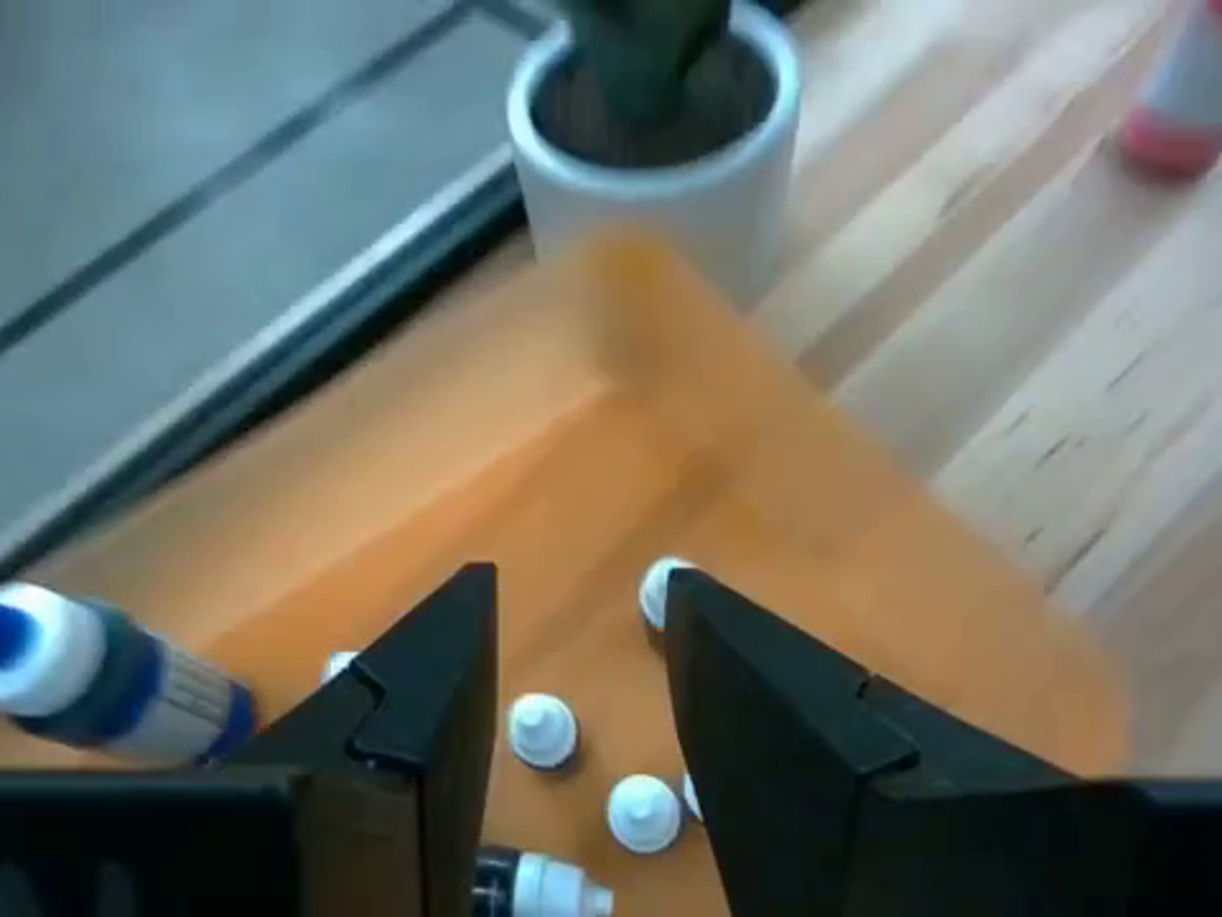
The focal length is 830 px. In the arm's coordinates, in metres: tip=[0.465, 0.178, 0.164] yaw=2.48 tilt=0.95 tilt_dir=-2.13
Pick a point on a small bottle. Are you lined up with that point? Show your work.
Small bottle: pixel (52, 658)
Going straight down, the gripper lands at: (632, 816)
Error right in the picture: about -0.124 m
Error up in the picture: about 0.020 m
Picture right, in the arm's axes = (cos(yaw), sin(yaw)) = (cos(2.48), sin(2.48)) = (-0.789, 0.614)
Picture up, in the arm's axes = (-sin(yaw), cos(yaw)) = (-0.614, -0.789)
Move = error right * picture right + error up * picture up = -0.124 * (-0.789, 0.614) + 0.020 * (-0.614, -0.789) = (0.086, -0.092) m
Target = tip + move = (0.465, 0.178) + (0.086, -0.092) = (0.551, 0.086) m
Length of the move = sqrt(0.086^2 + (-0.092)^2) = 0.126 m
Lined up (within 0.02 m)? 0.126 >= 0.02, so no
